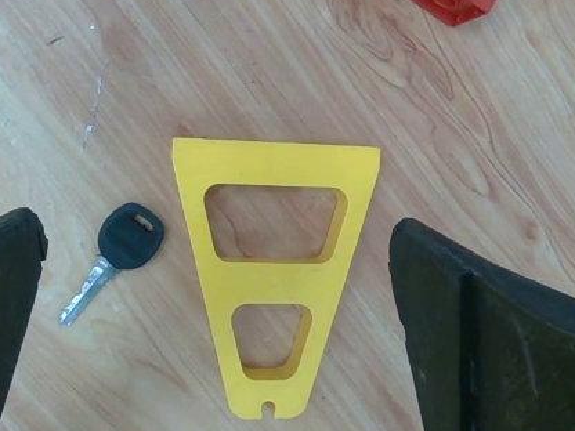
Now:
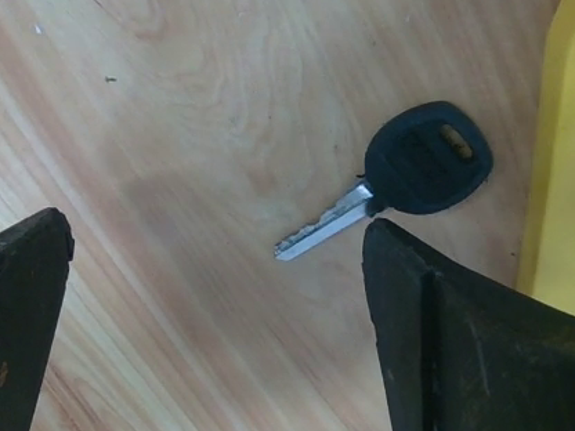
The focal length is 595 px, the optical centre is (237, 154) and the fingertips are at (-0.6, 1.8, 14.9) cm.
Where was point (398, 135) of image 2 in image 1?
[112, 226]
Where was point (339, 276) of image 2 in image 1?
[103, 328]
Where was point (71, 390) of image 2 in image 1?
out of view
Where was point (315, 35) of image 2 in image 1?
[56, 182]
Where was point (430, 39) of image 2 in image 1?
[115, 173]
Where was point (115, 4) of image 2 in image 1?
out of view
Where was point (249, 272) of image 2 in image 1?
[46, 343]
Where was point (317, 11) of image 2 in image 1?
[54, 170]
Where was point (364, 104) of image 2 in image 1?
[90, 214]
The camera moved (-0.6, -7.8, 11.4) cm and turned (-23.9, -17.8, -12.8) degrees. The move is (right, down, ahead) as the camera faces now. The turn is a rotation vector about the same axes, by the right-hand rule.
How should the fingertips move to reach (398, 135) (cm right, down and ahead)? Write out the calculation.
Same point in image 1: (112, 226)
Lens distortion: small
Without the rotation = (112, 226) rotated by (23.9, 17.8, 12.8) degrees = (314, -36)
Parallax in y = -36 - 135 = -171 px
Pixels from centre = -36 - 154 = -190 px
Depth = (focal length * move down - pixels from centre * move ahead) / parallax = (595 * (-7.8) - (-190) * 11.4) / (-171) = (-4641 - (-2166)) / (-171) = -2475 / (-171) = 14.5 cm
Right of the camera = (x - centre x) * depth / focal length = (398 - 237) * 14.5 / 595 = 3.9 cm
Down from the camera = (y - centre y) * depth / focal length = (135 - 154) * 14.5 / 595 = -0.5 cm
Offset = (right, down, depth) - fingertips = (3.9, -0.5, 14.5) - (-0.6, 1.8, 14.9) = (4.5, -2.3, -0.4) cm
Would the fingertips close on that exact spot? maybe
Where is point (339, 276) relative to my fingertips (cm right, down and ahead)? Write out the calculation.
Same point in image 1: (103, 328)
Lens distortion: small
Without the rotation = (103, 328) rotated by (23.9, 17.8, 12.8) degrees = (286, 62)
Parallax in y = 62 - 276 = -214 px
Pixels from centre = 62 - 154 = -92 px
Depth = (focal length * move down - pixels from centre * move ahead) / parallax = (595 * (-7.8) - (-92) * 11.4) / (-214) = (-4641 - (-1048.8)) / (-214) = -3592.2 / (-214) = 16.8 cm
Right of the camera = (x - centre x) * depth / focal length = (339 - 237) * 16.8 / 595 = 2.9 cm
Down from the camera = (y - centre y) * depth / focal length = (276 - 154) * 16.8 / 595 = 3.4 cm
Offset = (right, down, depth) - fingertips = (2.9, 3.4, 16.8) - (-0.6, 1.8, 14.9) = (3.5, 1.6, 1.9) cm
Would the fingertips close on that exact spot? no
